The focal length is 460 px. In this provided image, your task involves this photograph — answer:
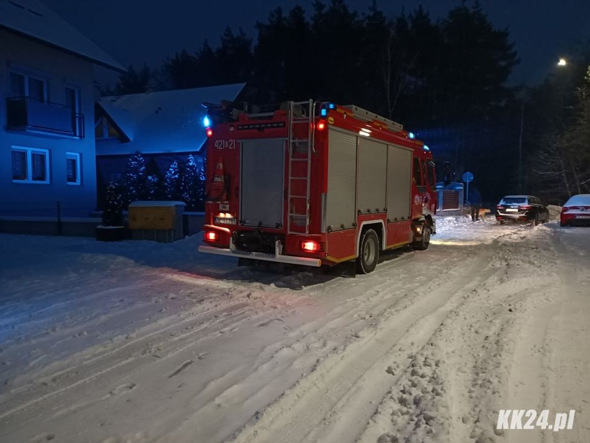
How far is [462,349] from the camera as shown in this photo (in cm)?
505

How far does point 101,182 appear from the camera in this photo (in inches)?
1118

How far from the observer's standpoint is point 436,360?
15.4ft

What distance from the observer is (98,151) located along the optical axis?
28.1m

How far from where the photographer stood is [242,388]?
4172 millimetres

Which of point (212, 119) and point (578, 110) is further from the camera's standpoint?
point (578, 110)

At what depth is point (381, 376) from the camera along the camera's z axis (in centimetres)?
444

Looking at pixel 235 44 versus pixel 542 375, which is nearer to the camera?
pixel 542 375

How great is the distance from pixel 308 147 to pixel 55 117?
16.6m

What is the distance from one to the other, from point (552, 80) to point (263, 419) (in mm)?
53674

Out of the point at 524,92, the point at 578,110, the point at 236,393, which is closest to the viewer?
the point at 236,393

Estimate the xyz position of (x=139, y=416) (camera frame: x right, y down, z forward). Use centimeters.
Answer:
(-124, 156, 369)

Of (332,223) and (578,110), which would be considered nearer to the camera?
(332,223)

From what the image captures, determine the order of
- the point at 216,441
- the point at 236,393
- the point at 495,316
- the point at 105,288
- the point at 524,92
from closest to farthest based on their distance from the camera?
1. the point at 216,441
2. the point at 236,393
3. the point at 495,316
4. the point at 105,288
5. the point at 524,92

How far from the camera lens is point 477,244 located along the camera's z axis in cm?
1464

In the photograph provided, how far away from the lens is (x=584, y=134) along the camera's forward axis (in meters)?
27.8

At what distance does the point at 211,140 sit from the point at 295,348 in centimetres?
527

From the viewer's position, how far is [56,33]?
2123 cm

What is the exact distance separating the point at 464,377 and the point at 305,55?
3701cm

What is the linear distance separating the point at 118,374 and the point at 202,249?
4.71m

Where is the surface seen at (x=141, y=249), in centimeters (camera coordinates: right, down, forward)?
(-414, 75, 1242)

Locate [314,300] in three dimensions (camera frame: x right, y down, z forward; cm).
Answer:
(32, 126, 740)

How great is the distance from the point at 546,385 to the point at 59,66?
2292 cm
